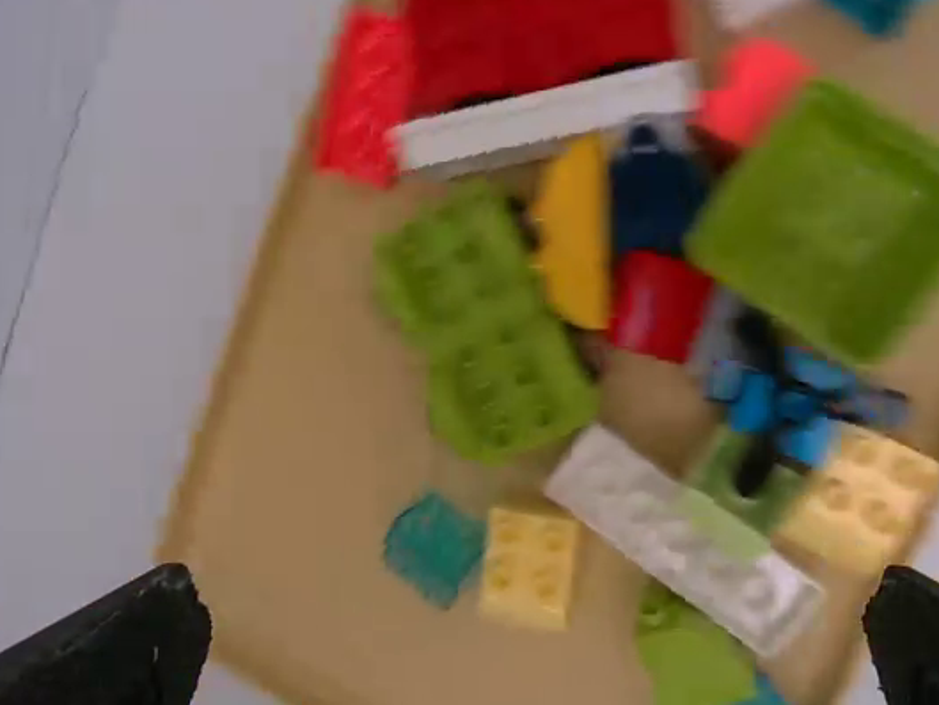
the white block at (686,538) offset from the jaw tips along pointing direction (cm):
12
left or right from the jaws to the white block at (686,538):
right
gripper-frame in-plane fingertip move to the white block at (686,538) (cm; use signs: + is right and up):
5, -9
